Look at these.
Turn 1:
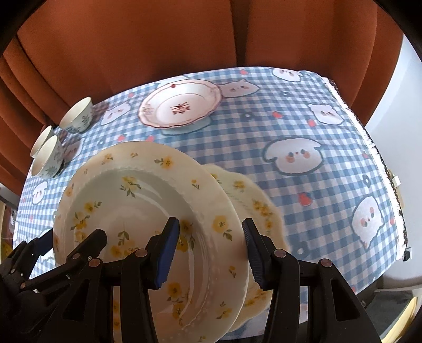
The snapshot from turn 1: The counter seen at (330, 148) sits 24.5 cm from the camera.
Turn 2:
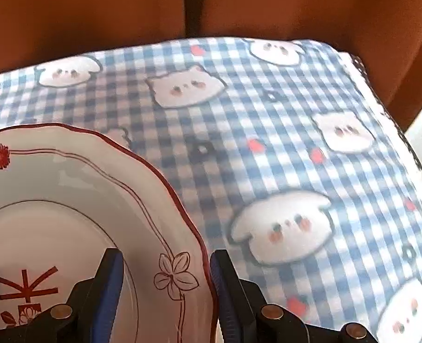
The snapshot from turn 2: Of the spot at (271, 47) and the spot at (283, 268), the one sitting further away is the spot at (271, 47).
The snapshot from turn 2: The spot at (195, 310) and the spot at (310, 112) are 35.0 cm apart.
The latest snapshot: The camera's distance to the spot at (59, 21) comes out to 33.8 cm.
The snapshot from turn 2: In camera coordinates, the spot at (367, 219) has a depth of 29.6 cm.
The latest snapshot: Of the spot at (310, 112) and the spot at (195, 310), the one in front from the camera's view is the spot at (195, 310).
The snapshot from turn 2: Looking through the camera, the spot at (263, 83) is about 40.4 cm away.
